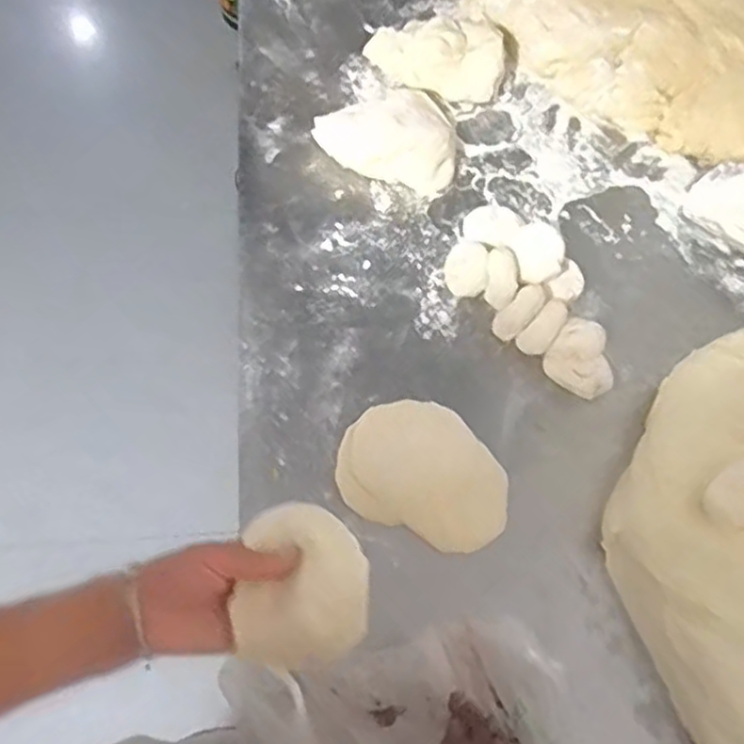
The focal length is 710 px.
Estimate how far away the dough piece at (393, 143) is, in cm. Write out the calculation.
Opposite edges: (314, 119), (455, 168)
Real size ≈ 17.6 cm
Apparent size = √((455 − 314)² + (168 − 119)²) = 149 px
Distance from the camera = focal length × real size ÷ apparent size = 710 × 17.6 ÷ 149 = 83.9 cm
